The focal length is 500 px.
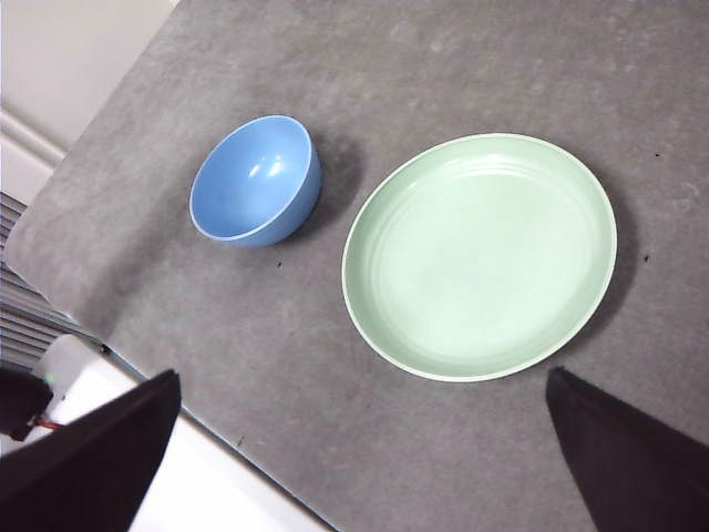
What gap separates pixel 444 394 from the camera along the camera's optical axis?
35.2 cm

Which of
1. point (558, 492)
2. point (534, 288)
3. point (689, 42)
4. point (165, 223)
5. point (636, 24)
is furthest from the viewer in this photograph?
point (165, 223)

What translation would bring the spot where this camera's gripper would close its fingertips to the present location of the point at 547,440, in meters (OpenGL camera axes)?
(0.114, -0.080, -0.189)

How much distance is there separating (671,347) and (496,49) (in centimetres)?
30.7

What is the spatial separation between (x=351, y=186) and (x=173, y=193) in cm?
24.3

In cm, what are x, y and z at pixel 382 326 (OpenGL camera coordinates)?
(1.5, -4.7, -38.0)

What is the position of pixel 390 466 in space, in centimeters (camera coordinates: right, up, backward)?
(1.9, -14.0, -34.6)

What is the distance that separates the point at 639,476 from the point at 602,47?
42.7cm

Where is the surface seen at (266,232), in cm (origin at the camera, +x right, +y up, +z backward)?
(-8.2, 2.7, -42.3)

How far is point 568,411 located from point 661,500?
28mm

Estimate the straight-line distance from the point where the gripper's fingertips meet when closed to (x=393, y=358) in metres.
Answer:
0.237

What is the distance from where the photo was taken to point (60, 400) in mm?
515

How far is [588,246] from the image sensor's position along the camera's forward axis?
1.123 feet

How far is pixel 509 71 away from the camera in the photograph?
45.2 centimetres

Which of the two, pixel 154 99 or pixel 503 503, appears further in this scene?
pixel 154 99

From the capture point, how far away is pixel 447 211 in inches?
16.06

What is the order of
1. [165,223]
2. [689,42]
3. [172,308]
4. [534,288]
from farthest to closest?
[165,223], [172,308], [689,42], [534,288]

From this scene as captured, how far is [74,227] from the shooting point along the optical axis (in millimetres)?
651

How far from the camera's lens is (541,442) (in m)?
0.314

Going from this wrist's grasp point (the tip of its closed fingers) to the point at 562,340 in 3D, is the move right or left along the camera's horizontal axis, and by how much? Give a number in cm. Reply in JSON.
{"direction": "right", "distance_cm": 12.2}

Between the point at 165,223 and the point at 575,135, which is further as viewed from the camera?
the point at 165,223

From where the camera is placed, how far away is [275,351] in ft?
1.407

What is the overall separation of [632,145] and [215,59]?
54.0 centimetres

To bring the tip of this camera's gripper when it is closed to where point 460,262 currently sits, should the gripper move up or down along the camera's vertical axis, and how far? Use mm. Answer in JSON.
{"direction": "up", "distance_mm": 31}

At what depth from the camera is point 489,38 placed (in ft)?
1.576

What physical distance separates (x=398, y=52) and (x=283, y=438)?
0.397m

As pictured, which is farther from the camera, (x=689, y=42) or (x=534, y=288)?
(x=689, y=42)
